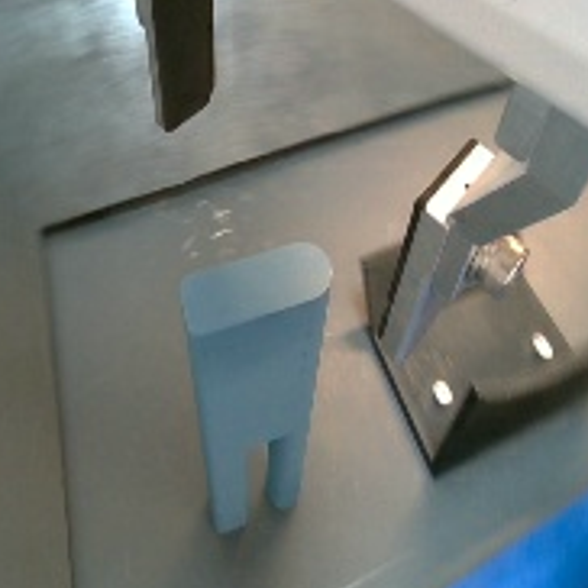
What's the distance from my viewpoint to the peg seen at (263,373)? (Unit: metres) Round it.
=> 0.19
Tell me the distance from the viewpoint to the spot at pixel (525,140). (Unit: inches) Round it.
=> 4
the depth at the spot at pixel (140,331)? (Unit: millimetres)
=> 339
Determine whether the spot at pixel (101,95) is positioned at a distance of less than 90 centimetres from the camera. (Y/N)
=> Y
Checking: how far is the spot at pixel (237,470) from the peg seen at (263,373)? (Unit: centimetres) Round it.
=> 6
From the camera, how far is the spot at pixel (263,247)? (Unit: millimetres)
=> 381
